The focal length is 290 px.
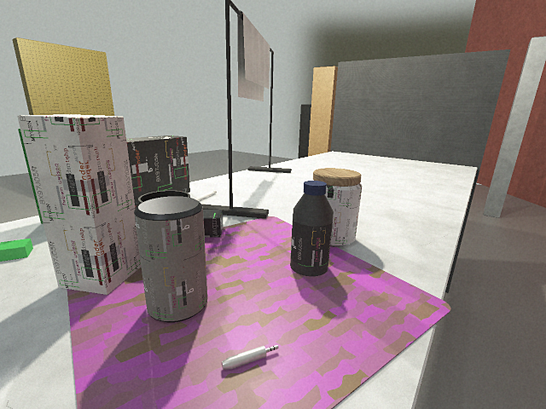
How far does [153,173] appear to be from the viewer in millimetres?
664

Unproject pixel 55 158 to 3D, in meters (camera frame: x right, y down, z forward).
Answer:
(-0.227, -0.047, 0.298)

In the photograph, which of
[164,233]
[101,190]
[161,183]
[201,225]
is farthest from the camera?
[161,183]

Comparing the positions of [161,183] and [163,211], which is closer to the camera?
[163,211]

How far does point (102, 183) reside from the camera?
12.65 inches

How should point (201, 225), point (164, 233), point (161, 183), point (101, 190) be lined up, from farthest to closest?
point (161, 183) → point (101, 190) → point (201, 225) → point (164, 233)

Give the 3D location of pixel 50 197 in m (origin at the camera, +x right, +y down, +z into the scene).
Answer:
(-0.243, -0.008, 0.314)

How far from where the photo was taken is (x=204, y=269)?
0.312 meters

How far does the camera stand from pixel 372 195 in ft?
2.616

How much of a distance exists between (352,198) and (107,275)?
1.168 ft

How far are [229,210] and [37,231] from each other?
34.5 cm

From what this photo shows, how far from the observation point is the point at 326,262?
39.8 cm

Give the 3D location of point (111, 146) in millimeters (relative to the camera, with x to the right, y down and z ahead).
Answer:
(-186, -66, 330)

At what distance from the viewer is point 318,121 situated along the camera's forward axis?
8.811ft

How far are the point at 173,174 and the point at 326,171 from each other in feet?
1.356

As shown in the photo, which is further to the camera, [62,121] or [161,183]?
[161,183]

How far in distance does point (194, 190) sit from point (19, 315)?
0.517 m

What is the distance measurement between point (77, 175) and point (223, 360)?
0.777 ft

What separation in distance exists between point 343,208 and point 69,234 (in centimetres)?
36.8

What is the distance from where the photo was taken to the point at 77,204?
12.23 inches

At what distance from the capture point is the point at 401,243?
50.8cm

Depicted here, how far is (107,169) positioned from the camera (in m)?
0.326

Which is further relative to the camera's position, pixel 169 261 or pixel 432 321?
pixel 432 321
